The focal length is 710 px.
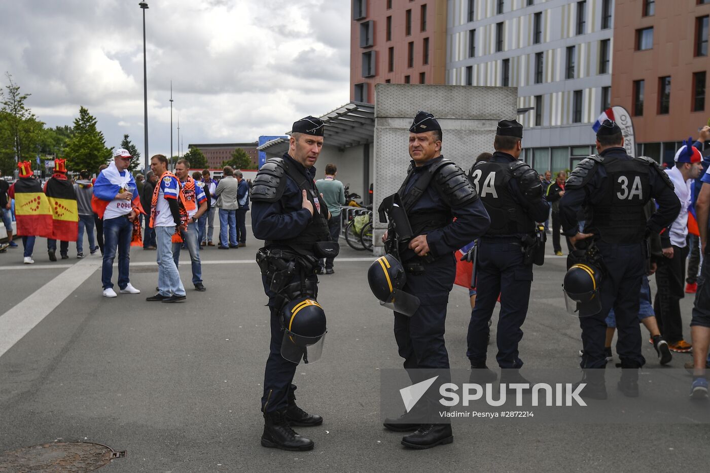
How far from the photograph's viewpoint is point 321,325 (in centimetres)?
407

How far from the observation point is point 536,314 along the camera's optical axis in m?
8.36

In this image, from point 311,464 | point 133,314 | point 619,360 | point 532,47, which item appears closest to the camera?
point 311,464

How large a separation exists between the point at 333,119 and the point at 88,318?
1395 centimetres

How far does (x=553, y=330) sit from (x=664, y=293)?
121 centimetres

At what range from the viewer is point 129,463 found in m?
3.97

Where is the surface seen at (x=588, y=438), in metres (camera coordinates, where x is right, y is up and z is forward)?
(1.43, -1.23, 4.35)

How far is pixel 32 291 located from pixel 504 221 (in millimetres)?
7440

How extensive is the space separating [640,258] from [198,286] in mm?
6595

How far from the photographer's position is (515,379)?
5293mm

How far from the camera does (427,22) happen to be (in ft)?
177

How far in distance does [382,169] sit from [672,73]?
85.4 feet

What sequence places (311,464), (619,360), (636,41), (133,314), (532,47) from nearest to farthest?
(311,464)
(619,360)
(133,314)
(636,41)
(532,47)

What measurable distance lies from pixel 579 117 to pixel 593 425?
129ft

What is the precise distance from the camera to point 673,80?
34.5 m

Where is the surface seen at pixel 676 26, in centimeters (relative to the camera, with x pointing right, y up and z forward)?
(1550, 1015, 3428)

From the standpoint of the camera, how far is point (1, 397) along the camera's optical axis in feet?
16.8

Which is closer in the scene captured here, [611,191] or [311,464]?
[311,464]

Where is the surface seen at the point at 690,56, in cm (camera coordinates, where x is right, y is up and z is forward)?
(1587, 854, 3362)

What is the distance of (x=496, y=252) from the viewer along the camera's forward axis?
5.25 m

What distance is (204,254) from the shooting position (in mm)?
15328

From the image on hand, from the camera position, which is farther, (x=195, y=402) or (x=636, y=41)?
(x=636, y=41)
